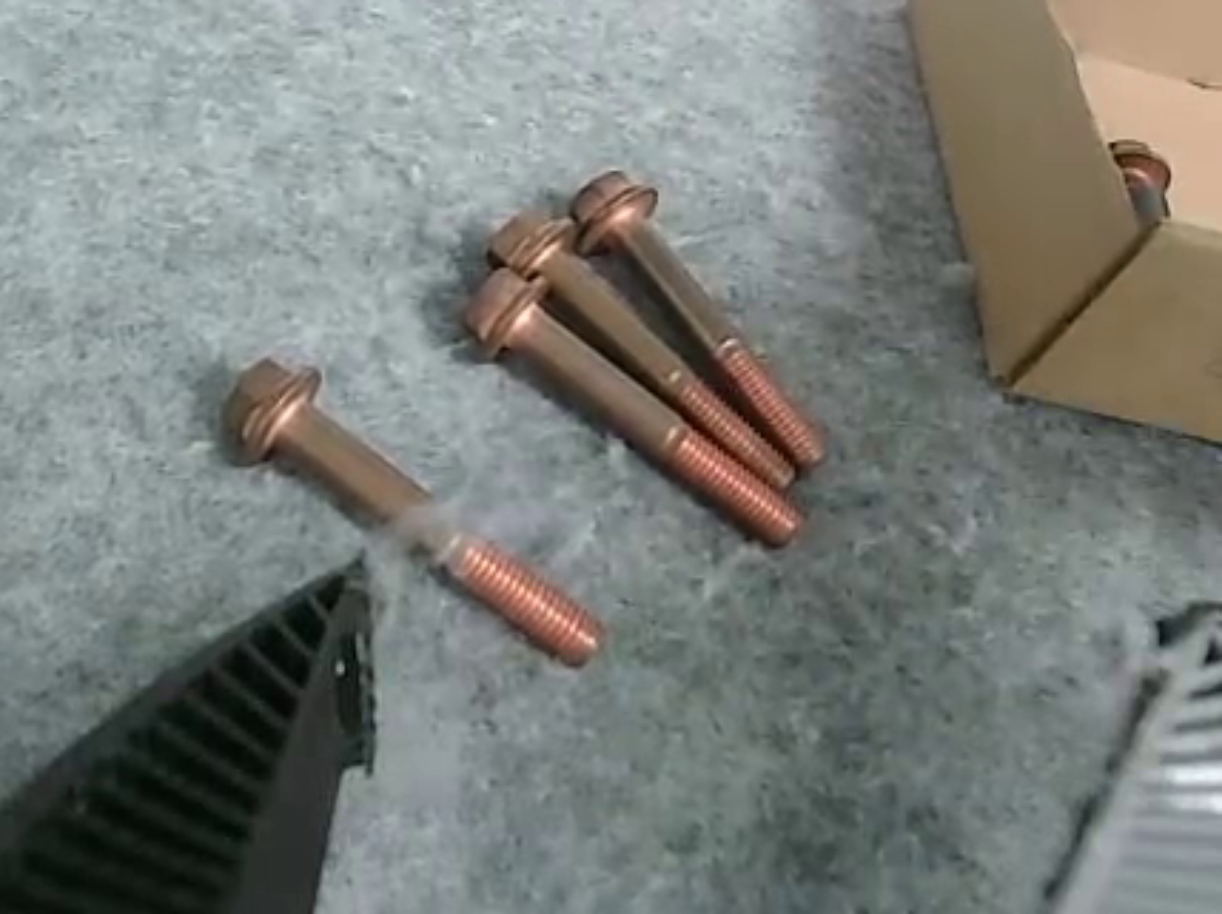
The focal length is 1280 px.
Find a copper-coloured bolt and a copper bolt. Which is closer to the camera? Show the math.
Copper-coloured bolt: at (505, 314), depth ≈ 24.7 cm
Copper bolt: at (613, 209), depth ≈ 27.3 cm
Compare the depths: 24.7 < 27.3
Closer: copper-coloured bolt
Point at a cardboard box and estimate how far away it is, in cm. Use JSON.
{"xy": [1089, 9], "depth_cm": 37.6}
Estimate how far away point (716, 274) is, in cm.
28.8
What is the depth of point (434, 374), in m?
0.25
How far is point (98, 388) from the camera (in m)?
0.23
